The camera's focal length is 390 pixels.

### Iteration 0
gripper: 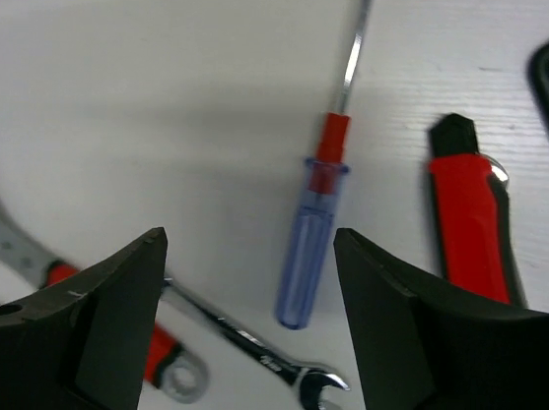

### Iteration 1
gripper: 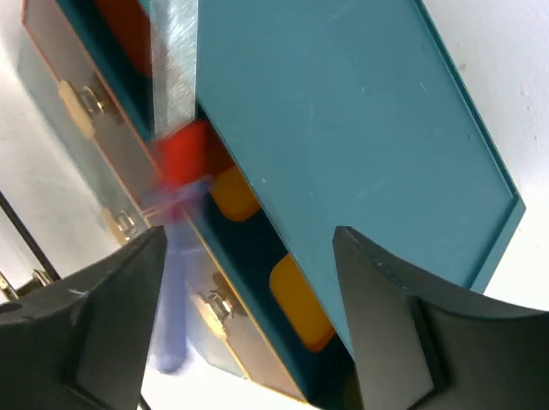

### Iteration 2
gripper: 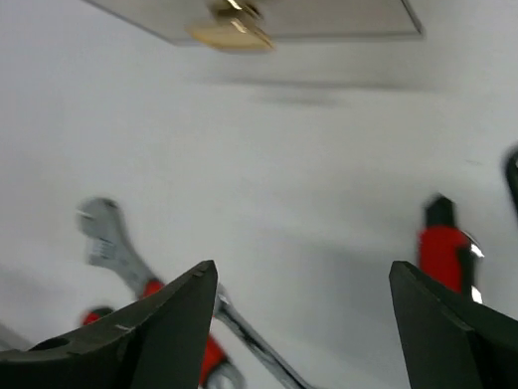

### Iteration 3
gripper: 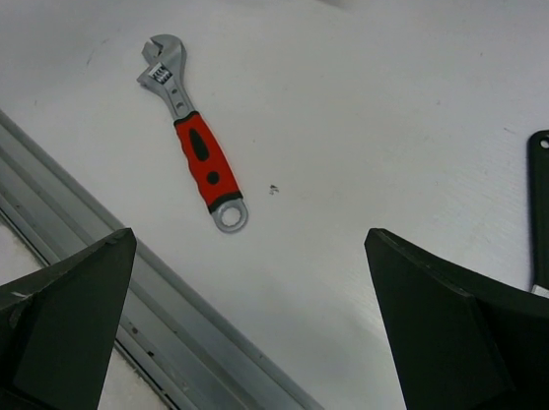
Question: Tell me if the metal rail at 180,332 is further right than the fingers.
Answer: No

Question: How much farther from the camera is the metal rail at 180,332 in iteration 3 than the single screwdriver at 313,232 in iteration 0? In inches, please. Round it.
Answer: 5 inches


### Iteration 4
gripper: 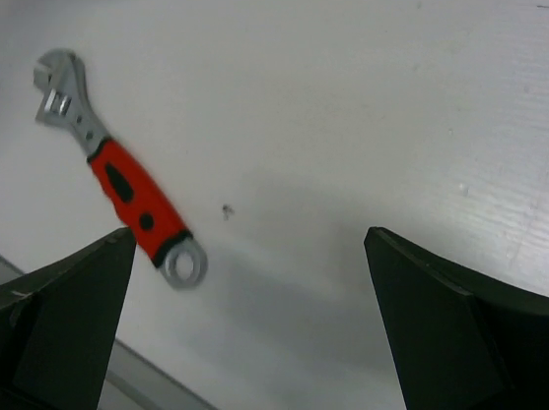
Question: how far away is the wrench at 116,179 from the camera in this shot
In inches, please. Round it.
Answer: About 11 inches


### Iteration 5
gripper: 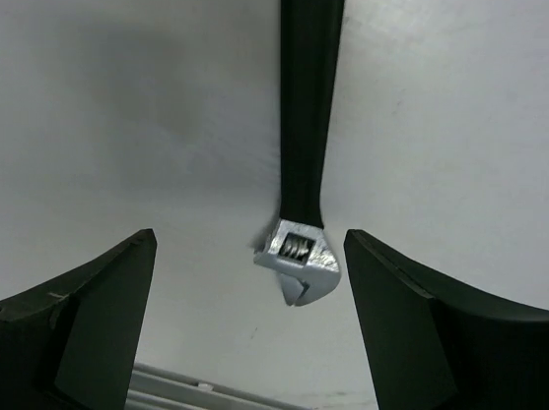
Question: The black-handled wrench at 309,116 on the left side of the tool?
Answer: No

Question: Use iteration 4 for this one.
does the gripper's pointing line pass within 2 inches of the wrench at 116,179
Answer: No

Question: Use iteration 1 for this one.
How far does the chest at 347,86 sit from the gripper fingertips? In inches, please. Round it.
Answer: About 5 inches

